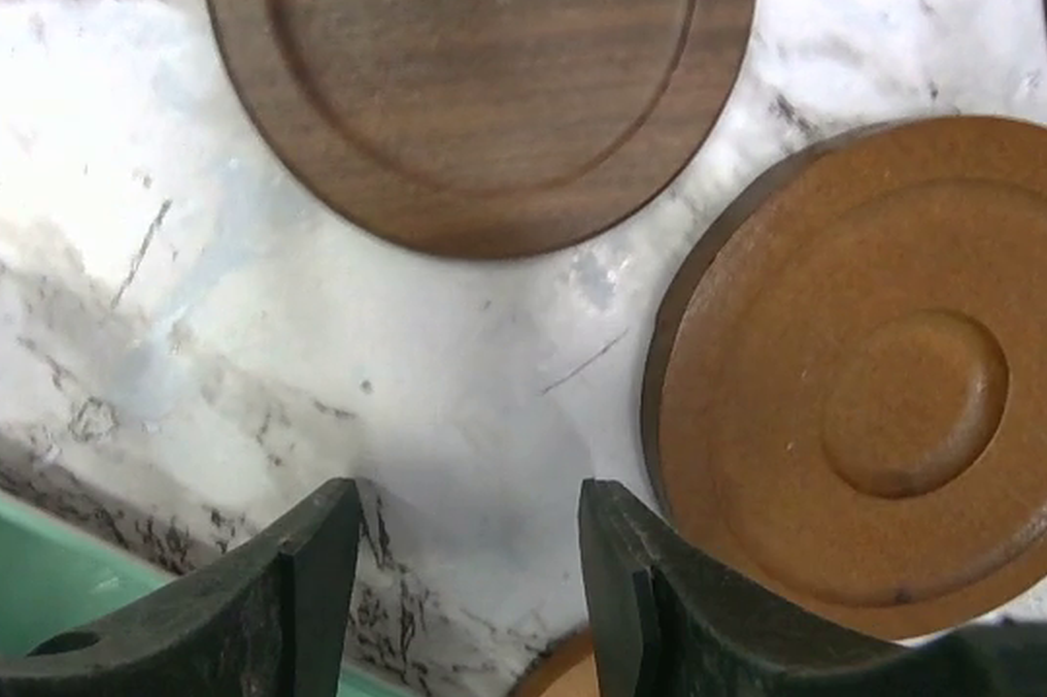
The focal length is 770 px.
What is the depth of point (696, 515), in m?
0.152
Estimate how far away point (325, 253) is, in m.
0.139
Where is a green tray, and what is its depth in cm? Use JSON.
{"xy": [0, 577], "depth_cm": 14.9}
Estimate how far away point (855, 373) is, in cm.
15.2
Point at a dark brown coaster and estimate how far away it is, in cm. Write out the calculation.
Pixel: (484, 94)
Edges: (237, 93), (729, 93)
Span in the image = 729 - 237 = 492 px
Actual span ≈ 8.2 cm
Distance = focal length * actual span / span in the image = 770 * 8.2 / 492 = 12.8 cm
